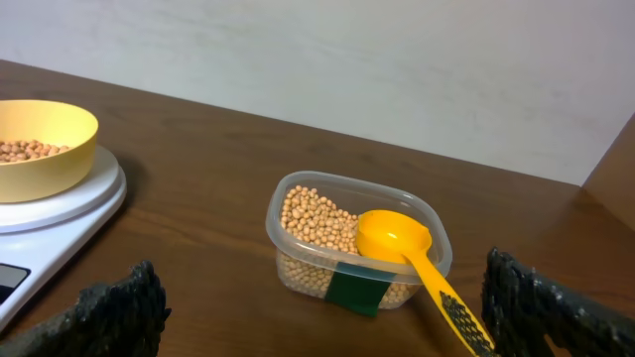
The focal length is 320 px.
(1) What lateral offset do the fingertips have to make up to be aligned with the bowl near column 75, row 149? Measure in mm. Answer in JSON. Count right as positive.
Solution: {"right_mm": -198}
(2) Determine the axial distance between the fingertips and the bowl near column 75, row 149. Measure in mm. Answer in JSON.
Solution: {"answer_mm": 176}
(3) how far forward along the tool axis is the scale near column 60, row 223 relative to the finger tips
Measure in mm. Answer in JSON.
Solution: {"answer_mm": 156}
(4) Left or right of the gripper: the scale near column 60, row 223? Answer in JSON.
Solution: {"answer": "left"}
